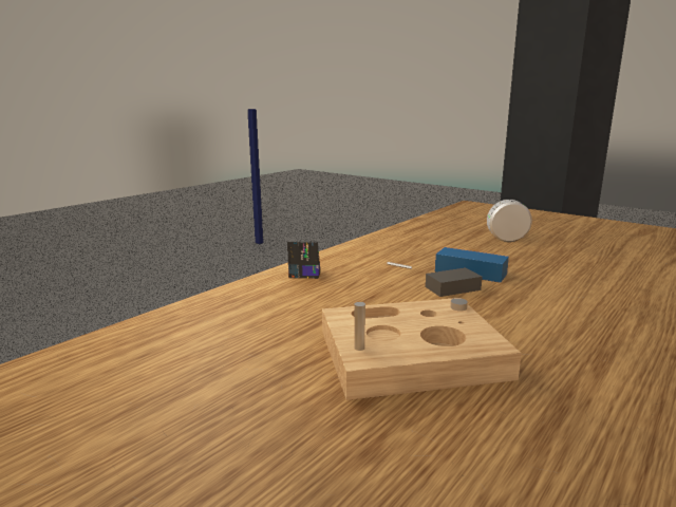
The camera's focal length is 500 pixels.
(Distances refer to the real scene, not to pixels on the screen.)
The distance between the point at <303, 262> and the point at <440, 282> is 22.8 centimetres.
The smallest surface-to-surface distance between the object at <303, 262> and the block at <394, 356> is 19.7 centimetres.
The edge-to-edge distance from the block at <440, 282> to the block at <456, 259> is 2.0 centimetres.
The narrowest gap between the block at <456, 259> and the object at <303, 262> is 19.8 centimetres.
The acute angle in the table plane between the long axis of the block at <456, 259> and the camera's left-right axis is 30°.
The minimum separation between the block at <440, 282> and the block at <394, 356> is 8.1 centimetres.
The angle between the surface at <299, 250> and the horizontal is 90°.
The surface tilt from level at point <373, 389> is 90°.
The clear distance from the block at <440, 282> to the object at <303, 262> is 17.7 centimetres.
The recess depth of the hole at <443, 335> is 2.2 centimetres.
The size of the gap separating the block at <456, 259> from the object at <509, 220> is 18.1 centimetres.
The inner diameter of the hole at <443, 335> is 5.1 centimetres.
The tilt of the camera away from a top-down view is 72°.
